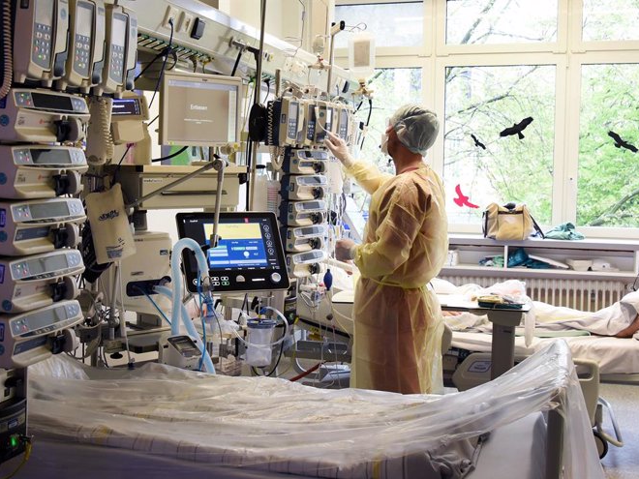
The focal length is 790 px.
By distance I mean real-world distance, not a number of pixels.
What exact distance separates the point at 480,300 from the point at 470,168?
138 inches

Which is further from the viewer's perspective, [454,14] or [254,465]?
[454,14]

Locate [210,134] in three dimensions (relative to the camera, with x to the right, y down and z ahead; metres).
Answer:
(-0.38, -0.37, 2.75)

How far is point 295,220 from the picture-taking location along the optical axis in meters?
3.58

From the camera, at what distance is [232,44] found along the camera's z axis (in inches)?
127

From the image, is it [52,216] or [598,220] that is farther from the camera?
[598,220]

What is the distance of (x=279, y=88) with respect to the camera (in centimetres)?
355

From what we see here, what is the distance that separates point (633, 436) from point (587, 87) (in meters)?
3.34

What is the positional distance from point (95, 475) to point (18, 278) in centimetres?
46

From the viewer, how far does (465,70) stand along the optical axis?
686 cm

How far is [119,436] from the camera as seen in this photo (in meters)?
1.76

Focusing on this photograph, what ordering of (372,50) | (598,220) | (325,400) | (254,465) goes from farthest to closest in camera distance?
(598,220) → (372,50) → (325,400) → (254,465)

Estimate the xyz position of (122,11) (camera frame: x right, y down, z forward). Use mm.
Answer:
(-489, -567, 1957)

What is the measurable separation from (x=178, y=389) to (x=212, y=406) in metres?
0.16

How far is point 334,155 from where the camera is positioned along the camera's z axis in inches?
145

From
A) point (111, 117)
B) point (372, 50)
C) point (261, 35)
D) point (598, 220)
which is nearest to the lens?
point (111, 117)

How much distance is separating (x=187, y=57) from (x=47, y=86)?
152 centimetres

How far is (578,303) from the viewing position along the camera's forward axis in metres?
6.26

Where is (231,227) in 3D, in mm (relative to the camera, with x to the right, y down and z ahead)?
(-306, -41, 2751)

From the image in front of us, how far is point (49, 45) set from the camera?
1.67 meters

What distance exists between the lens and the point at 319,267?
3.78 m

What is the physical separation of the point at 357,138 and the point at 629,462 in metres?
2.35

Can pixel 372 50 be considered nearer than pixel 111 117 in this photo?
No
